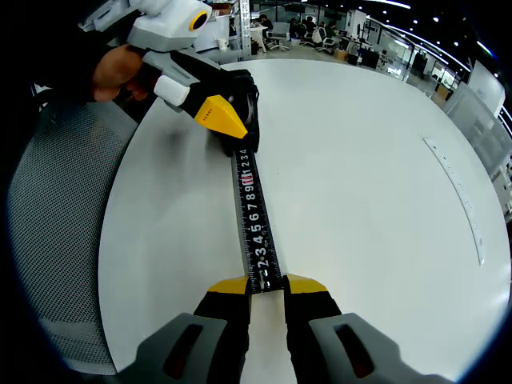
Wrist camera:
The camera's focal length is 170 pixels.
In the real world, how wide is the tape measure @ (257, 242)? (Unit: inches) My estimate is 1.0 inches.
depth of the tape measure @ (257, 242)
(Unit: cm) Maybe 12.8 centimeters.
